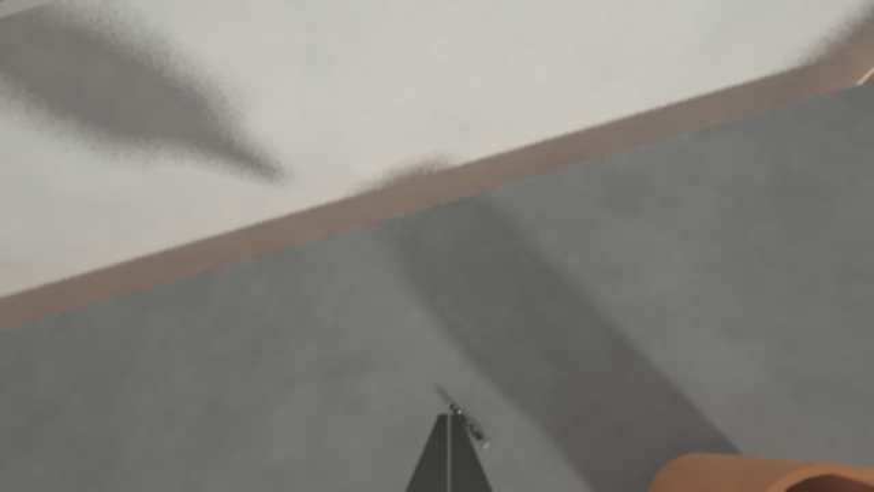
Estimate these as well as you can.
Q1. What's the approach distance from the fingertips to pixel 833,433?
A1. Pixel 833,433 is 0.070 meters ahead.

Q2. so is the bolt left of the tool tip or what
Write 1 for yes and 0 for no.
A2. 0

Q3. Could you work out how far sideways the hand has to go to line up with pixel 437,254?
A3. From here, 0.010 meters to the left.

Q4. I need to point straight at pixel 833,433. How much left/right, how much up/down?
A4. 0.224 meters to the right and 0.047 meters down, roughly.

